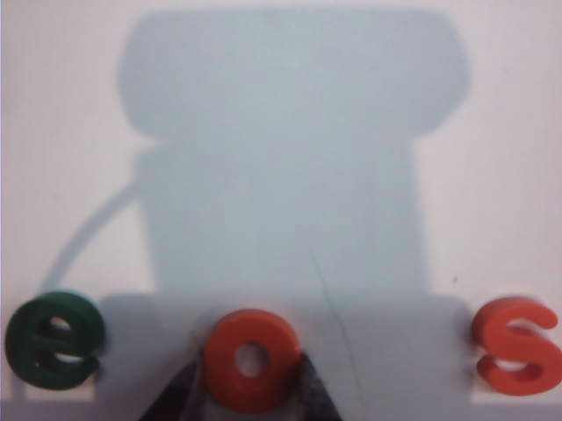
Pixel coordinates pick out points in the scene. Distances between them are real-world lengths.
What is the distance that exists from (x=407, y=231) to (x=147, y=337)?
65mm

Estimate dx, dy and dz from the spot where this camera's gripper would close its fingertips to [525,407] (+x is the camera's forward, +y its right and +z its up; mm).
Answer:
(1, 67, -11)

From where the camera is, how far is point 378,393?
96 mm

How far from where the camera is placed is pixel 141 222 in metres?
0.090

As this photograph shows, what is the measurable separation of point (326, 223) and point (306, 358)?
31mm

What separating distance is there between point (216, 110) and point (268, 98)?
11 mm

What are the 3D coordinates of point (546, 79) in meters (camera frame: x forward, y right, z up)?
(0.086, 0.056, 0.028)

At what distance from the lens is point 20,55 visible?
0.085 metres

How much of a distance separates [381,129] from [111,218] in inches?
2.48

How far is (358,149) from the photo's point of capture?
88mm

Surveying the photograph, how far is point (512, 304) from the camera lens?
0.089 meters

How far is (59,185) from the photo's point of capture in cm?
8.8

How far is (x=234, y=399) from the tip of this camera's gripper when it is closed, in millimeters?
9

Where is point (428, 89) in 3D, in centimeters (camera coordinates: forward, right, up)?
(8.6, 3.1, 2.6)

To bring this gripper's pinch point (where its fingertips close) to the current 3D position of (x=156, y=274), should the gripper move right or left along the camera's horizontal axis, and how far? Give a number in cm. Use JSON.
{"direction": "left", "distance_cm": 2.1}

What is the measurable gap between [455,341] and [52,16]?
0.375 feet

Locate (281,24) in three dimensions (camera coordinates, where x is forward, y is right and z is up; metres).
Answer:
(0.084, -0.001, 0.039)

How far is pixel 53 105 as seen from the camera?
86mm

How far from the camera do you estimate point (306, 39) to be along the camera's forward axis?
0.085m

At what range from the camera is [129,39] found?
0.277 ft
